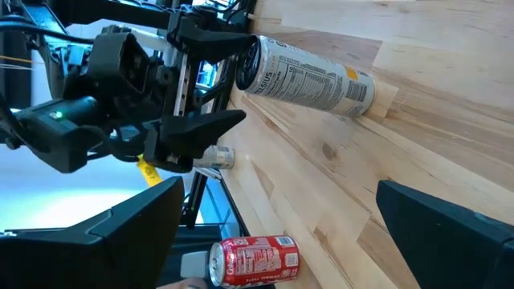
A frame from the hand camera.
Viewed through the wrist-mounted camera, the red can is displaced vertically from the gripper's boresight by 21 centimetres down.
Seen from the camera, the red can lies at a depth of 35 centimetres.
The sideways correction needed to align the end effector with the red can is 2 centimetres left.
